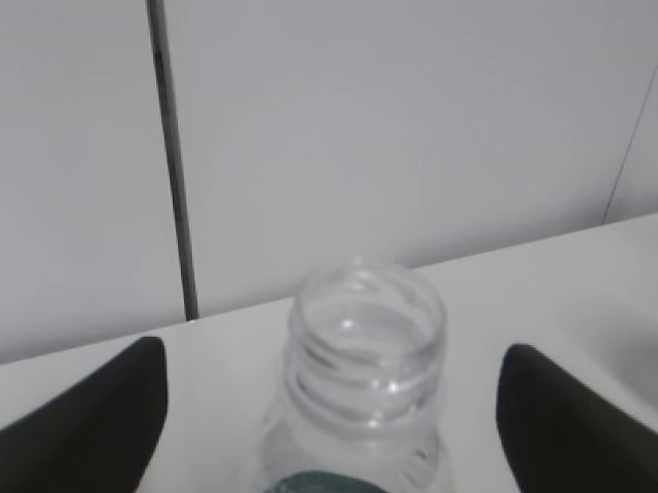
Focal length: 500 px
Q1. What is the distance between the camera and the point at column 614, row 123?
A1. about 44.5 cm

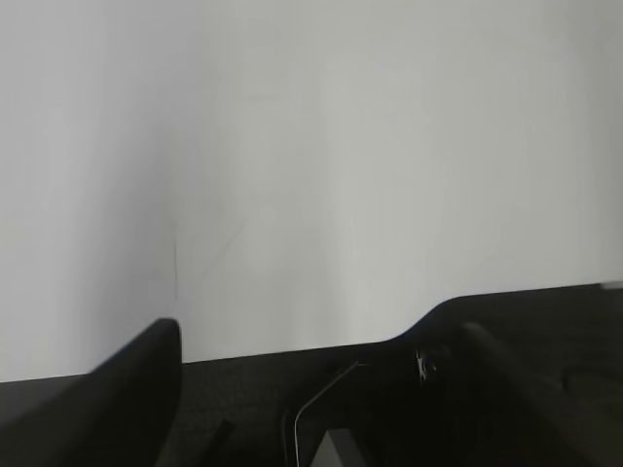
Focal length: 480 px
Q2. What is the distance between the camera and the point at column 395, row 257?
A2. about 34.0 cm

